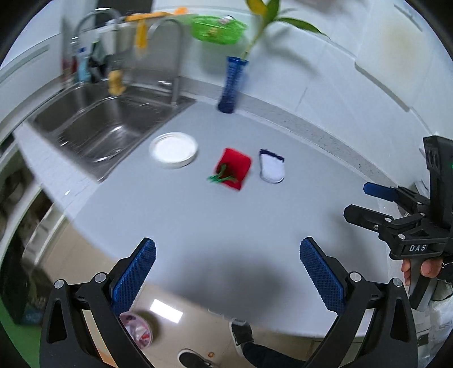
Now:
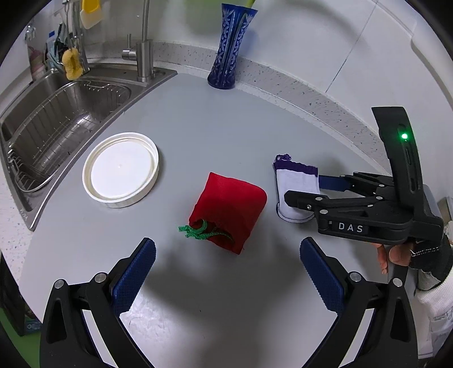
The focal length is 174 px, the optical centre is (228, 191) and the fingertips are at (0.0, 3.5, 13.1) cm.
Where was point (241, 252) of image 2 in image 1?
[240, 190]
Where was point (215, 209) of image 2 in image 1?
[227, 165]
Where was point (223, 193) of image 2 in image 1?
[232, 157]
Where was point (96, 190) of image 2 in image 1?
[159, 159]
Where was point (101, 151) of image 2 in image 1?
[159, 140]
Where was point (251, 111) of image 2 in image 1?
[245, 127]
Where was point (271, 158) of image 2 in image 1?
[258, 150]
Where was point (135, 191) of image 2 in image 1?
[182, 159]
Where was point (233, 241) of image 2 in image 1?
[235, 183]
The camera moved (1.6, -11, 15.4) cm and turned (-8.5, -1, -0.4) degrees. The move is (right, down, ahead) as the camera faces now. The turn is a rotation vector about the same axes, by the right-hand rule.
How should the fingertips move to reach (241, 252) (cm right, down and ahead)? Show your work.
Same point in image 1: (240, 190)
Lens distortion: small
Without the rotation = (240, 190) rotated by (8.5, 1, 0.4) degrees = (243, 164)
Disparity in y = 164 - 252 = -88 px
Pixels from centre = 164 - 191 = -27 px
Depth = (focal length * move down - pixels from centre * move ahead) / disparity = (174 * (-11) - (-27) * 15.4) / (-88) = (-1914 - (-415.8)) / (-88) = -1498.2 / (-88) = 17.0 cm
Right of the camera ≈ 1.3 cm
Down from the camera ≈ 6.2 cm
From the fingertips = (right, down, depth) - fingertips = (1.3, 6.2, 17.0) - (0.0, 3.5, 13.1) = (1.3, 2.7, 3.9) cm
Between the fingers? no
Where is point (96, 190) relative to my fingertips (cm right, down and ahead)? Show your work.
Same point in image 1: (159, 159)
Lens distortion: too large to triangulate
Estimated depth ≈ 15.0 cm
Right of the camera ≈ -14.3 cm
Down from the camera ≈ -0.1 cm
From the fingertips = (right, down, depth) - fingertips = (-14.3, -0.1, 15.0) - (0.0, 3.5, 13.1) = (-14.3, -3.6, 1.9) cm
Between the fingers? no
